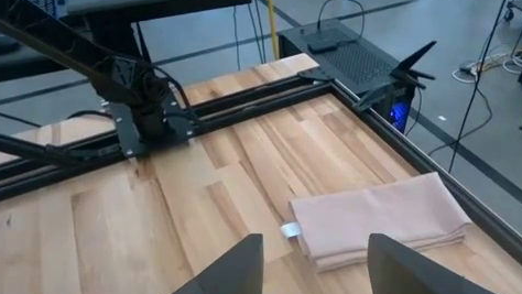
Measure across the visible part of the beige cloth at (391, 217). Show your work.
Actual size ≈ 23.0 cm
Edge pixels: (299, 237), (457, 203)
Size in pixels = sqrt((457 - 299)^2 + (237 - 203)^2) = 162 px
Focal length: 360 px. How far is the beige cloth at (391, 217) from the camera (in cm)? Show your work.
Depth = focal length * actual size / size in pixels = 360 * 23.0 / 162 = 51.1 cm
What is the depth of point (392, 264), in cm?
8.7
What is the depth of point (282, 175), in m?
0.593
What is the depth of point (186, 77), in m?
2.392
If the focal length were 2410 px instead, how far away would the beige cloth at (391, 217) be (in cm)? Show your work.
Depth = focal length * actual size / size in pixels = 2410 * 23.0 / 162 = 342.2 cm
